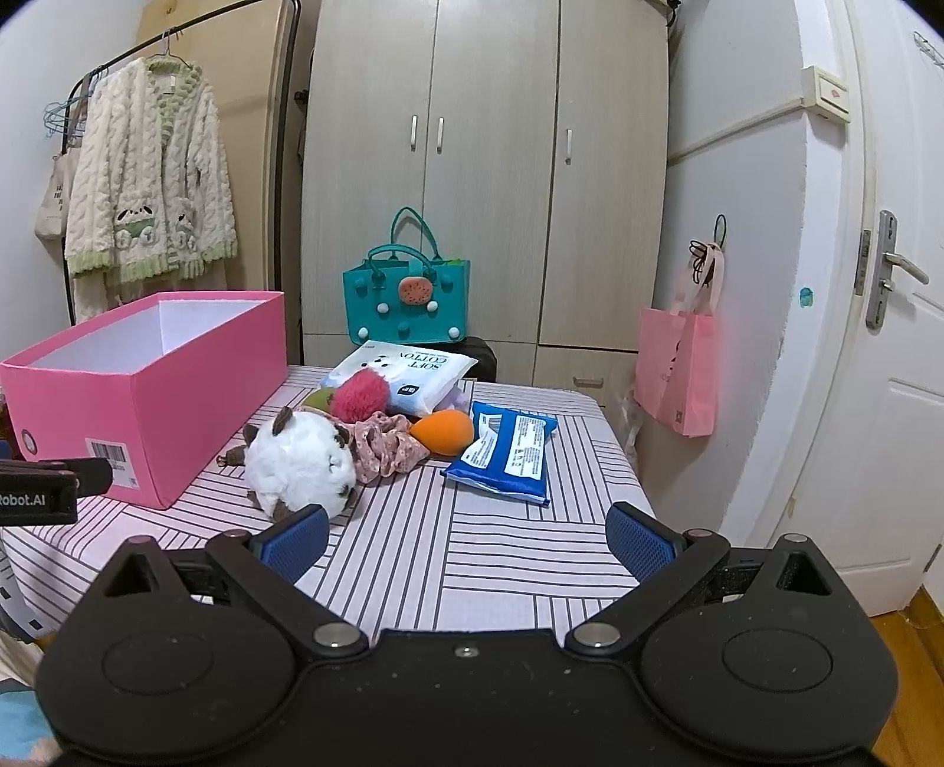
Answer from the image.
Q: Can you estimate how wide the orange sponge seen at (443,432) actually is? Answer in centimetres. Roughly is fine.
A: approx. 4 cm
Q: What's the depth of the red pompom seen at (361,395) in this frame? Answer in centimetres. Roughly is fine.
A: approx. 37 cm
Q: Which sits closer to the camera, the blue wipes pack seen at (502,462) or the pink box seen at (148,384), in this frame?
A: the pink box
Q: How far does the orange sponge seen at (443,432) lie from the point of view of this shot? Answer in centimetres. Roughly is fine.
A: approx. 37 cm
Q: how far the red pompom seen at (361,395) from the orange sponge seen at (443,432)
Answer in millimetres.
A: approx. 76 mm
